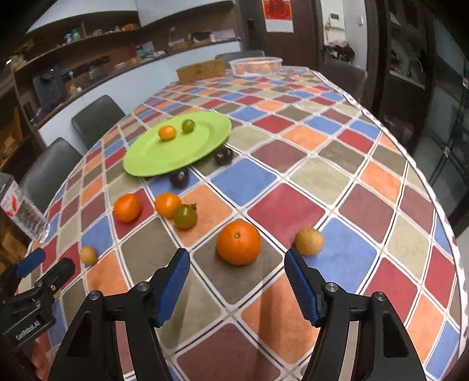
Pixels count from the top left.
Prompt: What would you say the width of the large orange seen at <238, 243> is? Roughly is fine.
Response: 4cm.

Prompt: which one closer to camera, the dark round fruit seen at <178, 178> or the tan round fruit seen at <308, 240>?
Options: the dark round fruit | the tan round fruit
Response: the tan round fruit

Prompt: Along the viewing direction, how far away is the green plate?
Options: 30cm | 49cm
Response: 30cm

